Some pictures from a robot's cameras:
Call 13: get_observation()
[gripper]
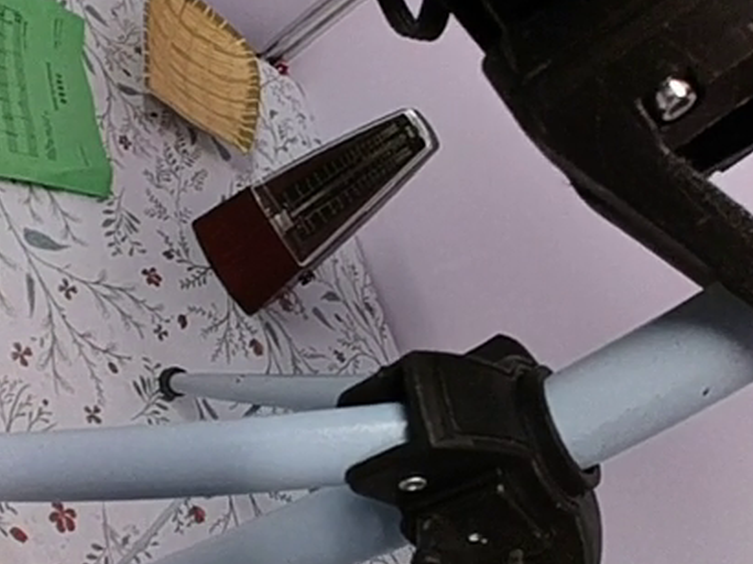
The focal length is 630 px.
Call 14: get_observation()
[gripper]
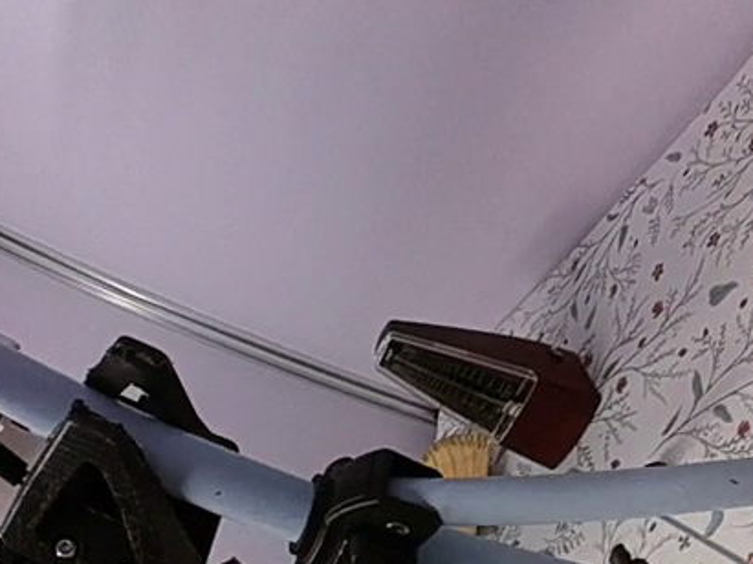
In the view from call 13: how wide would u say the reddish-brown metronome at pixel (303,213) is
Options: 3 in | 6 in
3 in
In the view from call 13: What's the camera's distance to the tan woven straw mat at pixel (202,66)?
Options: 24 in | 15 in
24 in
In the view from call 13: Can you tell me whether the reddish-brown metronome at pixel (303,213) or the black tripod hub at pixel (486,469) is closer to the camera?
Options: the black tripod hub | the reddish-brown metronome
the black tripod hub
